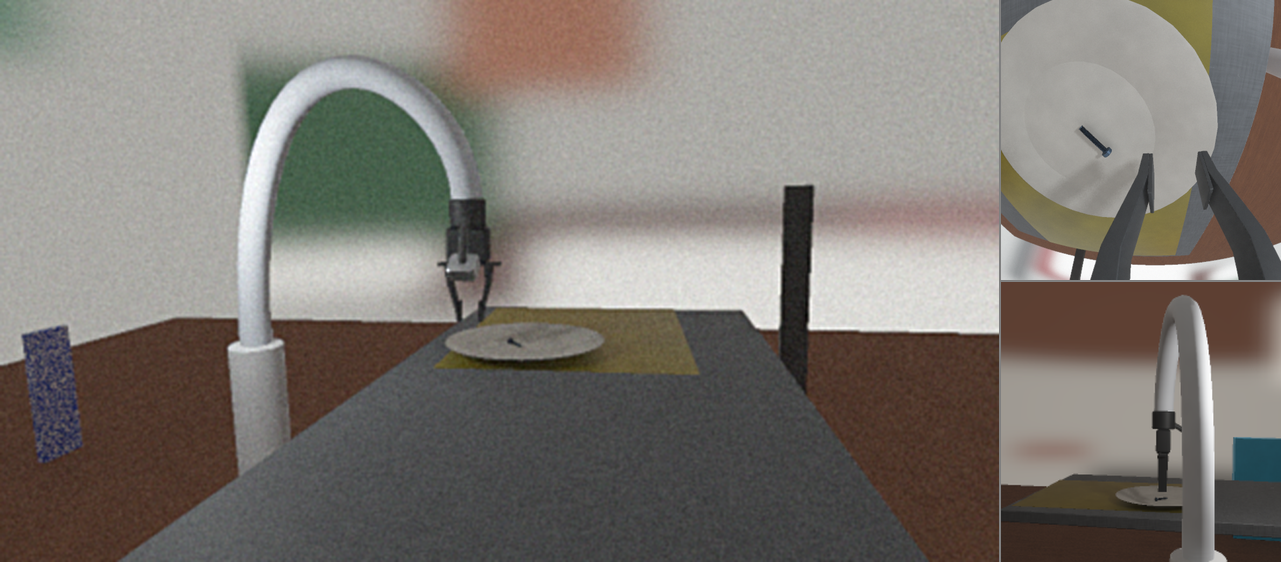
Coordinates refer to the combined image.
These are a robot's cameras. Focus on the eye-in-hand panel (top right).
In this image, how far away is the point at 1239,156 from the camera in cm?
17.2

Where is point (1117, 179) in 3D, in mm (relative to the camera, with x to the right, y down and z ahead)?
(-30, 48, 198)

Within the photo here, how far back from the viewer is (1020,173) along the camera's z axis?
0.194 meters

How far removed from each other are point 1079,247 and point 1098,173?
36.8 centimetres

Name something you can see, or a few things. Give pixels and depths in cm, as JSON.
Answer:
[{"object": "plate", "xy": [1105, 93], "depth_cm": 13.9}, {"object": "bolt", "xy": [1096, 142], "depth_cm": 15.9}]

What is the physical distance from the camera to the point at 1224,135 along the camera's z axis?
158mm

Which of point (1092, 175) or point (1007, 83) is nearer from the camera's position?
point (1007, 83)

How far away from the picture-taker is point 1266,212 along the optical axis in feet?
6.147

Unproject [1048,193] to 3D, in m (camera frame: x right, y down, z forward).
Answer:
(-0.142, 0.080, 0.214)

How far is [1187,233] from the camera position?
286 millimetres

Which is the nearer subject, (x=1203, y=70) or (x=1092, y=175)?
(x=1203, y=70)

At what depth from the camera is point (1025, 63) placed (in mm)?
119

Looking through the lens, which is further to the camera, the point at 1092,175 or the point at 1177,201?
the point at 1177,201

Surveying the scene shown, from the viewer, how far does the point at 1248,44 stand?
0.104m

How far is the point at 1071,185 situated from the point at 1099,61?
0.546 feet

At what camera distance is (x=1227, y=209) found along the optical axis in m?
0.073

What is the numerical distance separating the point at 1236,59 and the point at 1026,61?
7.53 inches
